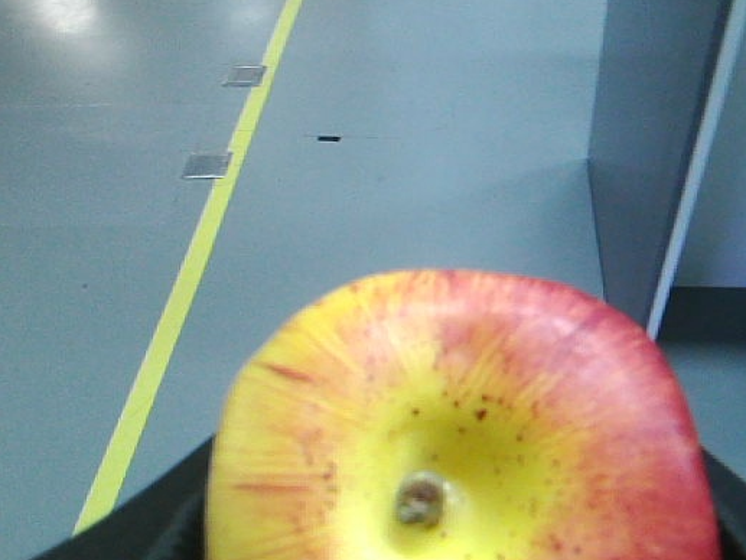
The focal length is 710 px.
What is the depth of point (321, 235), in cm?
179.3
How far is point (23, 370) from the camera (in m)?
1.552
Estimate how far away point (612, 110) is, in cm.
152.6
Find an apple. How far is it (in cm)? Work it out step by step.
Position in the image: (459, 474)
Edges: (211, 466), (701, 466)
Size in pixels = 701 − 211 = 490 px
Real size ≈ 6.2 cm
Distance from the camera = focal length × real size / size in pixels = 710 × 6.2 / 490 = 9.0 cm
